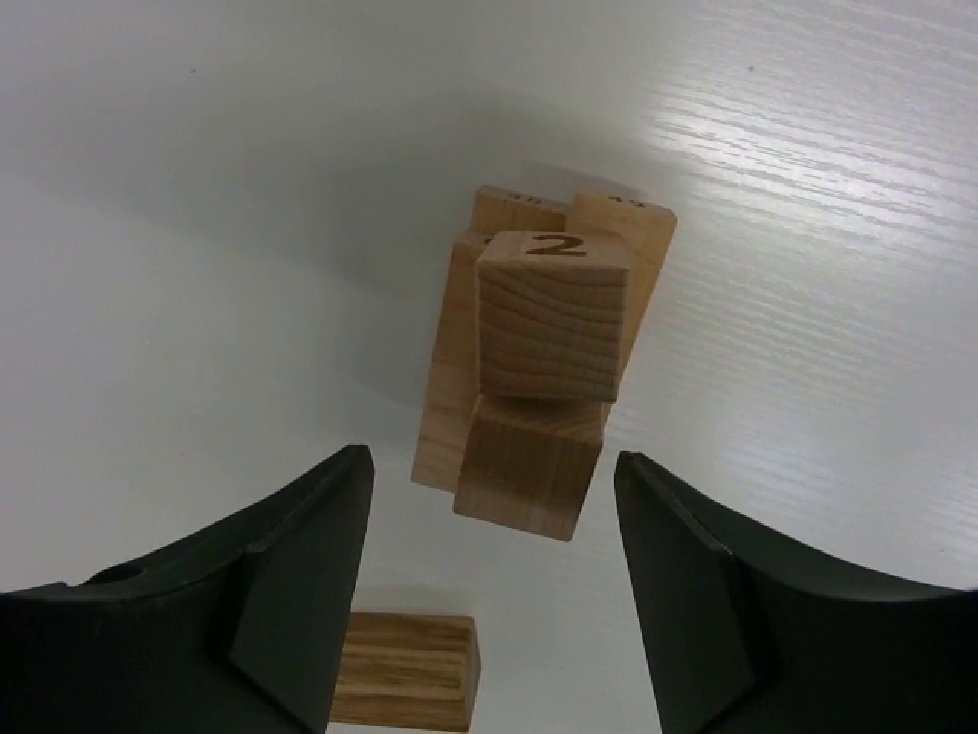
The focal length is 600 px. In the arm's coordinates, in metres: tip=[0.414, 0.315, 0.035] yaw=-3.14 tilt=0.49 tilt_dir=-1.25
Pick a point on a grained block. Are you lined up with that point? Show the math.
Grained block: pixel (552, 289)
Going straight down, the gripper lands at: (488, 461)
Error right in the picture ~ 0.015 m
Error up in the picture ~ 0.047 m
Picture right, in the arm's axes = (cos(yaw), sin(yaw)) = (cos(-3.14), sin(-3.14)) = (-1.000, -0.002)
Picture up, in the arm's axes = (-sin(yaw), cos(yaw)) = (0.002, -1.000)
Move = error right * picture right + error up * picture up = 0.015 * (-1.000, -0.002) + 0.047 * (0.002, -1.000) = (-0.015, -0.047) m
Target = tip + move = (0.414, 0.315) + (-0.015, -0.047) = (0.399, 0.268) m
Length of the move = sqrt((-0.015)**2 + (-0.047)**2) = 0.049 m
Lined up (within 0.02 m)? 0.049 >= 0.02, so no
